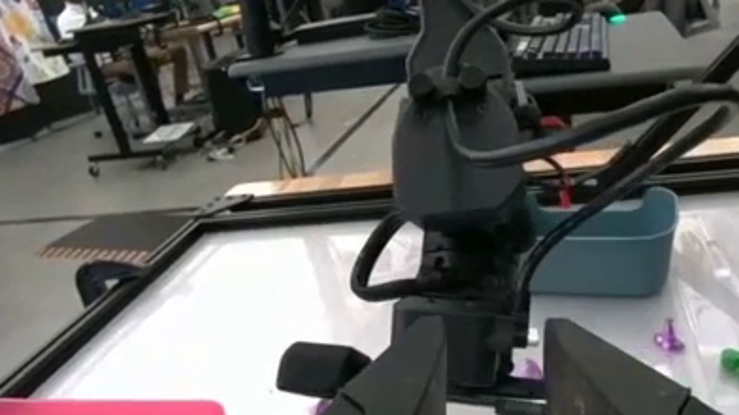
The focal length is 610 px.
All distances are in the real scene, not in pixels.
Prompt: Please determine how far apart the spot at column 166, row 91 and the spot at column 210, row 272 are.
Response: 200.7 inches

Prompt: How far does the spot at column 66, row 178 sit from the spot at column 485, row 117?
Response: 193.9 inches

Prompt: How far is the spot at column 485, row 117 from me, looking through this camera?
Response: 10.8 inches

